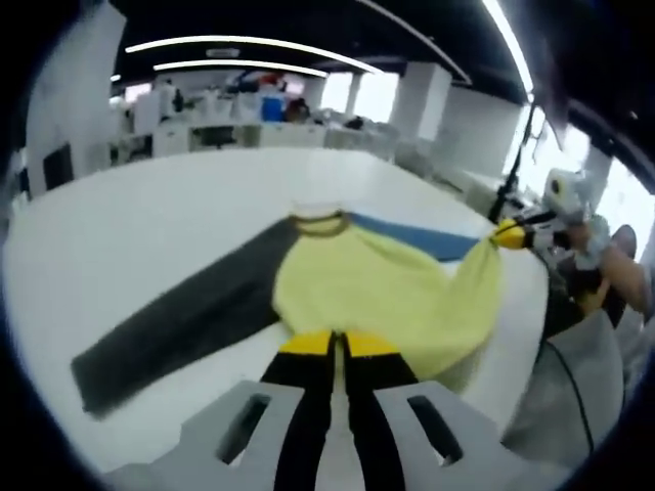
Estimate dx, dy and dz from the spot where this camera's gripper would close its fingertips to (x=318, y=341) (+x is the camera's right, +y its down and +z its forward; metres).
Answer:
(-0.006, 0.000, -0.024)

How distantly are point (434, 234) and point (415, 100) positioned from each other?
4.32 meters

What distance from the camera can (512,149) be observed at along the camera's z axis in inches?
119.41

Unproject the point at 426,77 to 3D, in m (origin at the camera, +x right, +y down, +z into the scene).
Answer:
(1.770, -3.216, 3.112)

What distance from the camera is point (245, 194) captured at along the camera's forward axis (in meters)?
0.49

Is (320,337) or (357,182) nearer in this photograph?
(320,337)

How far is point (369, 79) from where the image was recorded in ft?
14.90

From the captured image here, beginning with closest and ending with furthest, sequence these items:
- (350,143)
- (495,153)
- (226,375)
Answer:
(226,375)
(350,143)
(495,153)

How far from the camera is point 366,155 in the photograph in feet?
3.81

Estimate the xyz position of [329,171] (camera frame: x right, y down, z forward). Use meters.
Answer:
(-0.027, -0.253, 0.768)

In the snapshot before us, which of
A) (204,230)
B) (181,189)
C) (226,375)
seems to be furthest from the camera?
(181,189)

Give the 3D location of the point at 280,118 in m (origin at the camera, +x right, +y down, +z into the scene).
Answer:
(-0.618, -1.364, 2.098)

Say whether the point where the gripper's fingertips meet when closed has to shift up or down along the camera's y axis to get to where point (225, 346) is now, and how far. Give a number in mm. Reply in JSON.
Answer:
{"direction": "down", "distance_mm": 65}

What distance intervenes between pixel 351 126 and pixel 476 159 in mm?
2955

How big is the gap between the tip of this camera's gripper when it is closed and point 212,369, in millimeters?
156

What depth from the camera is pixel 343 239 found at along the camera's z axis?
412 mm

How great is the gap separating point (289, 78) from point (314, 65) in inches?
34.29

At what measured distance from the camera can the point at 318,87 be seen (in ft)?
17.12

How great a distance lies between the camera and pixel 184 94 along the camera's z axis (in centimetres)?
391.3

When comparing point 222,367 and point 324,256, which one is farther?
point 324,256

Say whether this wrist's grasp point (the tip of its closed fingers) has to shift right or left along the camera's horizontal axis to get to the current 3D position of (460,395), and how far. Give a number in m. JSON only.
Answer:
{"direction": "right", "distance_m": 0.154}

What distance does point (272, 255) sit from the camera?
331 mm

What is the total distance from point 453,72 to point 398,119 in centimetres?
179.2

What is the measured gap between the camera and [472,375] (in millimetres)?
205

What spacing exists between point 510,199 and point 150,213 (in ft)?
4.10

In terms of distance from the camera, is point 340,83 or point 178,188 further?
point 340,83

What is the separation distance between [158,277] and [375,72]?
615.7 cm
